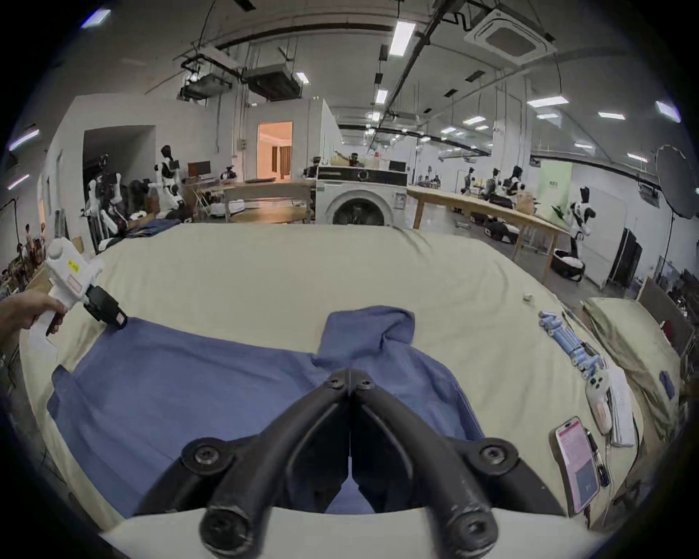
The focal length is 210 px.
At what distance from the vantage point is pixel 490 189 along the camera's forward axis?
13.483ft

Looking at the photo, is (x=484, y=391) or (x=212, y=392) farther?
(x=484, y=391)

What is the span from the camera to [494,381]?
23.7 cm

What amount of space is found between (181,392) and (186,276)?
358 millimetres

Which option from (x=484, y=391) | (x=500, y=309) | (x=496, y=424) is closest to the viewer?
(x=496, y=424)

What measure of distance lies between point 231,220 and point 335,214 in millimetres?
945

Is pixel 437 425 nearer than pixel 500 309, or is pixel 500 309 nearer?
pixel 437 425

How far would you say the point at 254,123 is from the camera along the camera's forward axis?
4.703m

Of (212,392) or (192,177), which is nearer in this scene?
(212,392)

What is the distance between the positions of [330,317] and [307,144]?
21.086ft

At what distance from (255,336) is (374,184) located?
1192 mm

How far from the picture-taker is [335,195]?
4.158 feet

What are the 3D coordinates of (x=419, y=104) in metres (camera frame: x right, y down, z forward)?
(2.820, -7.066, 6.082)

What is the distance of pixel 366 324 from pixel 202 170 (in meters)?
6.000

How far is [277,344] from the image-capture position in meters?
0.291

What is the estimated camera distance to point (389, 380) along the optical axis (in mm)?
234

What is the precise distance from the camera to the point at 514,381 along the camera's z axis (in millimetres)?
232

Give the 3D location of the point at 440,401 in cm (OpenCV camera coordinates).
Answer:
(11.2, 15.0, 21.1)

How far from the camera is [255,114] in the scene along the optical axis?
4.533 m

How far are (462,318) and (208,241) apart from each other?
2.809 ft

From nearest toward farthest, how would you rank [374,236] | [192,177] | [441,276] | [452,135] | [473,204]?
1. [441,276]
2. [374,236]
3. [473,204]
4. [192,177]
5. [452,135]

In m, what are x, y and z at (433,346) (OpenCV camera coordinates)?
(0.136, 0.108, 0.306)

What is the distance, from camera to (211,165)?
4.542 m
